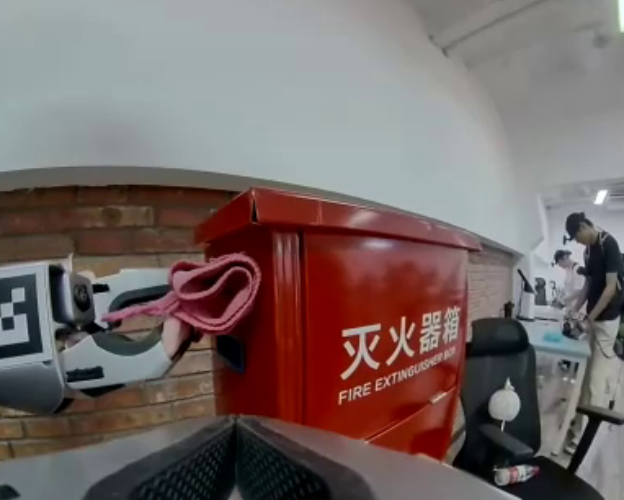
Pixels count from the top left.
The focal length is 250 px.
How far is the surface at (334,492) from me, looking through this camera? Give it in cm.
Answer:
5.0 centimeters.
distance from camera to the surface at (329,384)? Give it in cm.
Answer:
17.9 centimeters.
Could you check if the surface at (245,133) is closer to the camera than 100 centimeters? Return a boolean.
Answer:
True
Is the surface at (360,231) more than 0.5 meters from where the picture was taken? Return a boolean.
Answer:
False
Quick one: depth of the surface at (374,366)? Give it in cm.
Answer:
21.0 centimeters.
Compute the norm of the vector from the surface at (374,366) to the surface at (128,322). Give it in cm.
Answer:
48.4 centimeters.
